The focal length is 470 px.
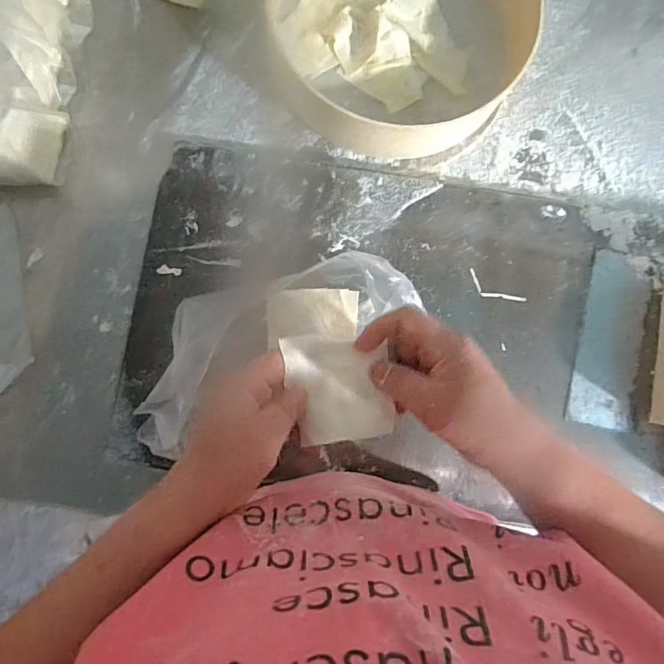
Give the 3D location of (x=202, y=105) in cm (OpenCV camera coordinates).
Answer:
(-15.5, -27.3, 54.6)

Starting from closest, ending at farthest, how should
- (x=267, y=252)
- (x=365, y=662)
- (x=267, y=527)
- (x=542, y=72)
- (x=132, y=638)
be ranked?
(x=365, y=662) < (x=132, y=638) < (x=267, y=527) < (x=267, y=252) < (x=542, y=72)

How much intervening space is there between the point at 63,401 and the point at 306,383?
333 mm

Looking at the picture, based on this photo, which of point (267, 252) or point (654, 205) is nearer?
point (267, 252)

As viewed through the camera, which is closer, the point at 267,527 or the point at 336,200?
the point at 267,527

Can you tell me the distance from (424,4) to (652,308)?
44.8 centimetres

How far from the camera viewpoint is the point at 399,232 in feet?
1.734

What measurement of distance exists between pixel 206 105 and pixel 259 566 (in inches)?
19.78

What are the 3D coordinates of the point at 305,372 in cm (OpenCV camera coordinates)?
(-1.9, 2.9, 33.8)

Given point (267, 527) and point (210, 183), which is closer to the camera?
point (267, 527)

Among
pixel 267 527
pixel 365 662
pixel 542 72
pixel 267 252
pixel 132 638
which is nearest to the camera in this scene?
pixel 365 662

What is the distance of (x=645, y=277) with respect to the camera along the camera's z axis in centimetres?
54.8

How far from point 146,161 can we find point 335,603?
499mm

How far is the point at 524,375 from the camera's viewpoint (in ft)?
1.721

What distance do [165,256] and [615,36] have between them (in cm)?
62.0

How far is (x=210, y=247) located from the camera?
51.6 cm

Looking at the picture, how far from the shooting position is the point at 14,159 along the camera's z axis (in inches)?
18.17

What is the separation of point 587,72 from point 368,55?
0.918 feet

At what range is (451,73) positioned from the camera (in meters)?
0.556

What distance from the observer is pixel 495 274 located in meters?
0.535

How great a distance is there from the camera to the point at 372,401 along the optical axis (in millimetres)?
343

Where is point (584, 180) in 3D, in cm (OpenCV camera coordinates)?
(30.8, -18.6, 57.5)

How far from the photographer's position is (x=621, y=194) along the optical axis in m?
0.575
